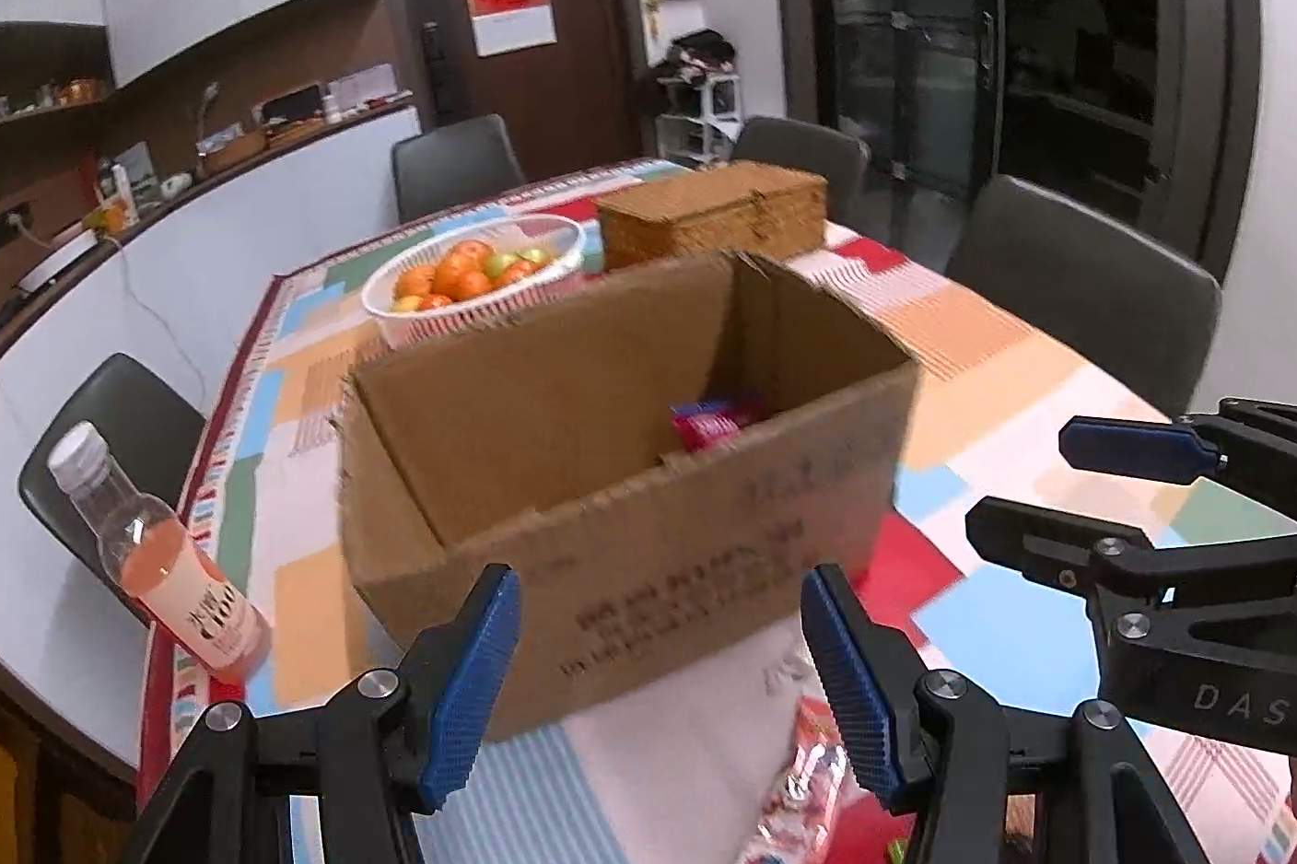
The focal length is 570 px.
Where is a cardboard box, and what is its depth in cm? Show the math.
Position in the image: (521, 441)
Edges: (572, 296), (699, 657)
Apparent size = sqrt((699 - 572)^2 + (657 - 296)^2) = 383 px
True size: about 19.8 cm
Depth = focal length * true size / apparent size = 570 * 19.8 / 383 = 29.5 cm
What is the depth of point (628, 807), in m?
0.225
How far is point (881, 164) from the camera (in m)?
1.658
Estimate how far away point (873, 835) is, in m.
0.197
